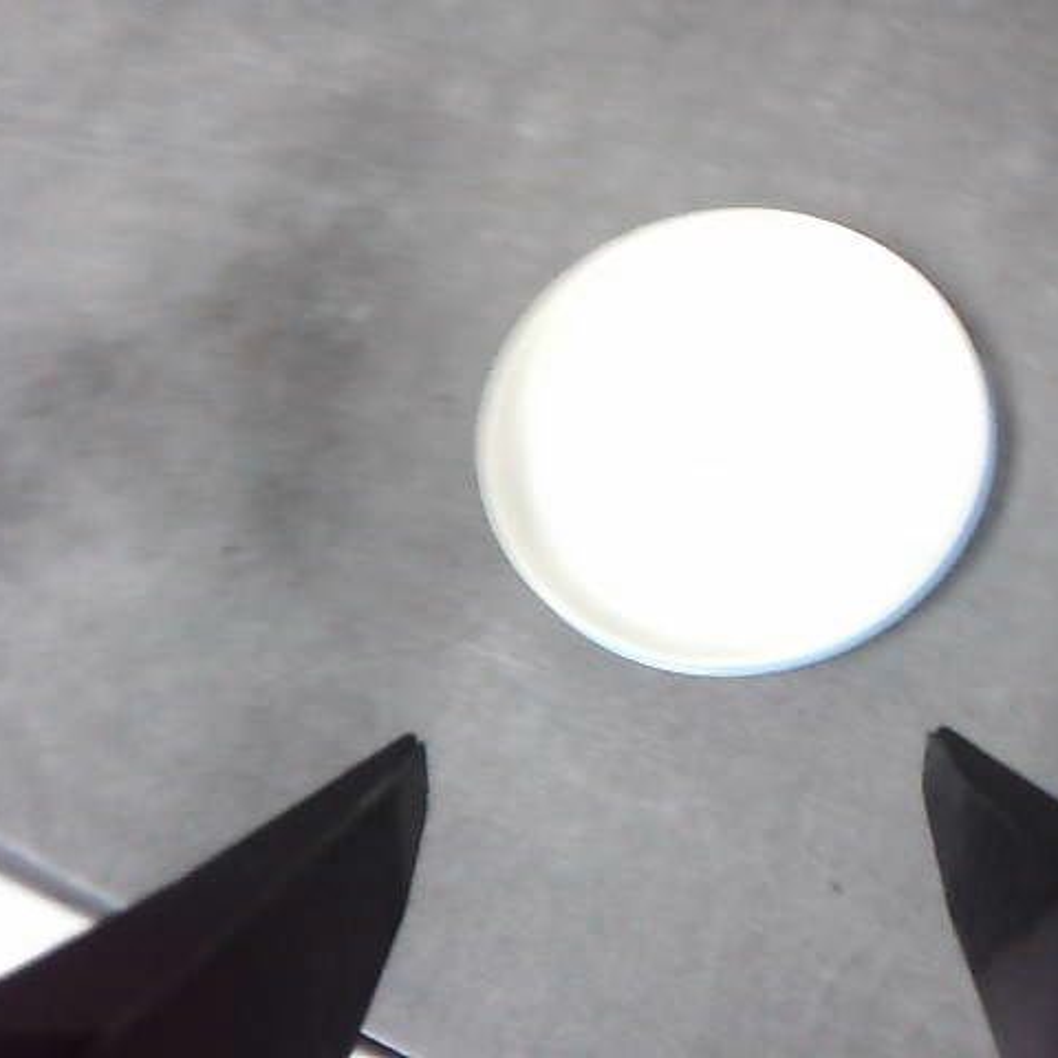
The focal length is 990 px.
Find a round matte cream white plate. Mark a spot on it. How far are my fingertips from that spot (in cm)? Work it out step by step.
Where the fingertips would meet: pixel (682, 764), depth ≈ 12.3 cm
Round matte cream white plate: pixel (737, 428), depth ≈ 43.1 cm
Ahead = object depth - fingertip depth = 43.1 - 12.3 = 30.8 cm
Right of the fingertips ≈ 2.6 cm
Down from the fingertips ≈ -7.2 cm
Total distance = √(ahead² + right² + down²) = √(30.8² + 2.6² + (-7.2)²) = 31.7 cm
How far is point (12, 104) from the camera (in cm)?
65.3
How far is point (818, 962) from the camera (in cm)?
34.1
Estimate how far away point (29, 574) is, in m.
0.488
